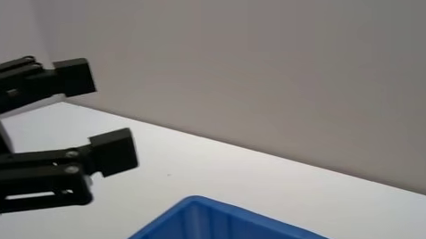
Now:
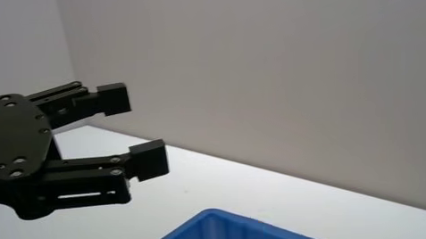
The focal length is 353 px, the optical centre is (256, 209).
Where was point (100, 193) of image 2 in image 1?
[55, 193]
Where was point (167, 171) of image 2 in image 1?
[136, 165]
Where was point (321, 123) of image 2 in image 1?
[311, 102]
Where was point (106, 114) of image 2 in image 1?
[67, 95]
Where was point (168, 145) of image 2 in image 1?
[151, 125]
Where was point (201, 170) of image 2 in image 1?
[185, 152]
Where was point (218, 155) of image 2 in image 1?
[203, 136]
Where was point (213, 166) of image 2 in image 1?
[197, 147]
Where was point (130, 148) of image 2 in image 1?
[91, 139]
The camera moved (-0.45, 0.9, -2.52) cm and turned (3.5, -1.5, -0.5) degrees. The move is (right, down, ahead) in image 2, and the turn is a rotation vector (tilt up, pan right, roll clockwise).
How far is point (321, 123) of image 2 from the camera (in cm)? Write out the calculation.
Same point in image 1: (311, 102)
Lens distortion: small
Corrected for the turn = (311, 102) rotated by (-3.5, 1.5, 0.5) degrees = (320, 125)
Parallax in y = 125 − 123 = 2 px, too small to triangulate
Depth by eye ≈ 54.3 cm
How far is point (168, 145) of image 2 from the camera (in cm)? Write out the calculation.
Same point in image 1: (151, 125)
Lens distortion: small
Corrected for the turn = (151, 125) rotated by (-3.5, 1.5, 0.5) degrees = (163, 147)
Parallax in x = 163 − 168 = -5 px, too small to triangulate
Depth by eye ≈ 74.9 cm
